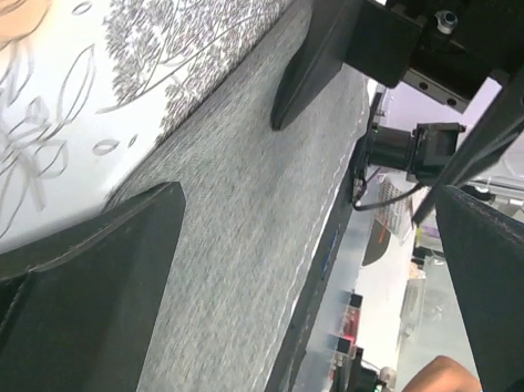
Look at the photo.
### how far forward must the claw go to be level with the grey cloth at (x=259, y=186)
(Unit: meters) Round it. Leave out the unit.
0.05

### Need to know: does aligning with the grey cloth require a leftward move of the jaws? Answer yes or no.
Yes

